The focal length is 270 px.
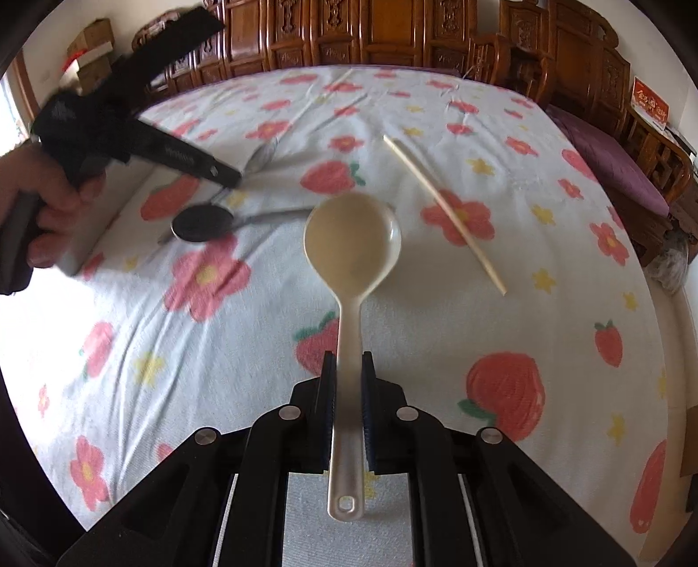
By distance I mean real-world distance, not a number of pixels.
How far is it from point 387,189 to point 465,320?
0.378 feet

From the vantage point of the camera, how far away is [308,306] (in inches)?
5.82

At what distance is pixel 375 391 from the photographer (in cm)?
8.6

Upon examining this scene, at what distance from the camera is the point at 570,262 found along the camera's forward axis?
155 mm

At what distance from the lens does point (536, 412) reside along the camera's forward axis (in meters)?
0.105

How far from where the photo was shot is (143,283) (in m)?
0.166

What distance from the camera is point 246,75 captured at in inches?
39.19

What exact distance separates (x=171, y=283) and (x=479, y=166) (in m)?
0.275

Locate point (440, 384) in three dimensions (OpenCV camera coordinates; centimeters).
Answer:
(4.4, 4.8, 12.0)

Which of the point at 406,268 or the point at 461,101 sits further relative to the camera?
the point at 461,101

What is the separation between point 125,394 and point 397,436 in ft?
0.545

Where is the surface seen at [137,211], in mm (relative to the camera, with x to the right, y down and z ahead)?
(-228, -81, 221)

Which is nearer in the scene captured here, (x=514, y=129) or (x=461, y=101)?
(x=514, y=129)

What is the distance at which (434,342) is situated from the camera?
132 millimetres

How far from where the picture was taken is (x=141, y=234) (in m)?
0.197

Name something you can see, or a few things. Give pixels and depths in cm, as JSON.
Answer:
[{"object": "cream chopstick", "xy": [444, 206], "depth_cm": 18.4}, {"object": "cream plastic ladle-spoon", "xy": [352, 241], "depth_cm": 15.4}]

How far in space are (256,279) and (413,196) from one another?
0.416 ft

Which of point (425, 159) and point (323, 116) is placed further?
point (323, 116)
